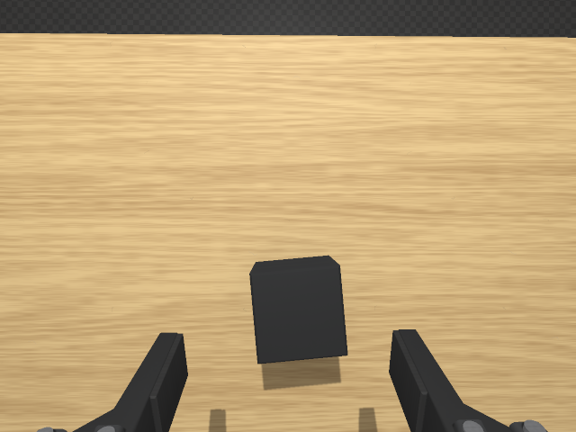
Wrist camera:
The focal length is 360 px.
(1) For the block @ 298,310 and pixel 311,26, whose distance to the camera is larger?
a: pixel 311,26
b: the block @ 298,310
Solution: a
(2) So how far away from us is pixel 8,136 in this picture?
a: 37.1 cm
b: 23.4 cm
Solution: b
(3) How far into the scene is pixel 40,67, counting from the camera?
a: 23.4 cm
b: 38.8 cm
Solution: a
